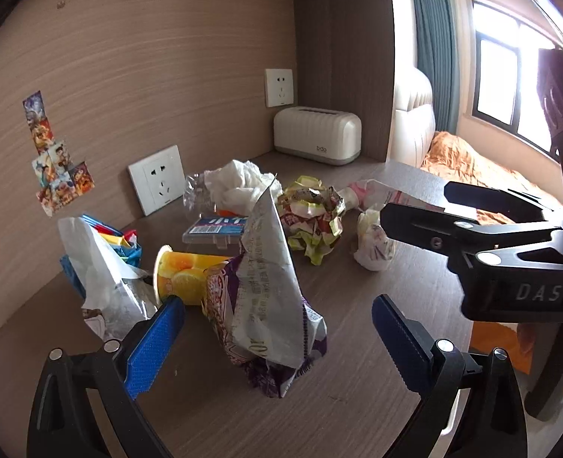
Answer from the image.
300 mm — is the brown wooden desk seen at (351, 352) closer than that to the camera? Yes
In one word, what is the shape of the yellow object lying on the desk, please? Cylindrical
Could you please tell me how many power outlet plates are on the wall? Two outlet plates.
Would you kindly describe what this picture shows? A black gripper is positioned over a brown desk cluttered with crumpled wrappers and other small items, with a window and curtain in the background.
